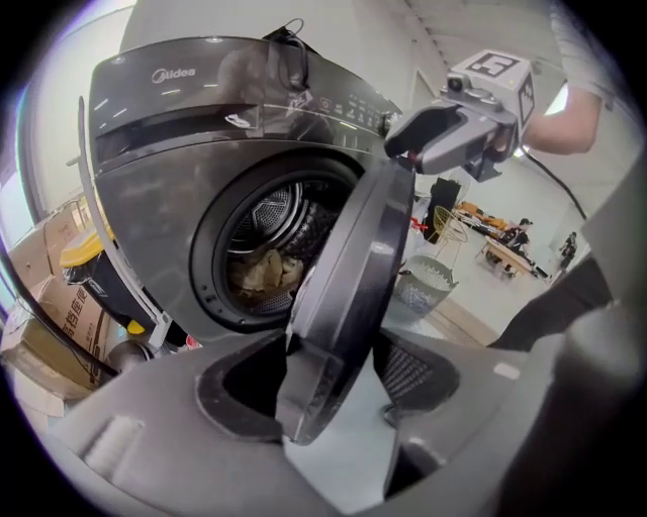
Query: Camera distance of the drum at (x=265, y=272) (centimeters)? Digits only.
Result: 55.7
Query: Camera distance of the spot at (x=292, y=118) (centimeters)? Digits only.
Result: 14.9
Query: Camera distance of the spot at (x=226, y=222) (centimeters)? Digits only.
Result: 18.7
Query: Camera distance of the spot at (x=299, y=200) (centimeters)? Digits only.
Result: 72.5
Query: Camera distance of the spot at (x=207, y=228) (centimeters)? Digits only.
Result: 17.0
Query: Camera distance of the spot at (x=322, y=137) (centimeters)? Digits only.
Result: 18.8
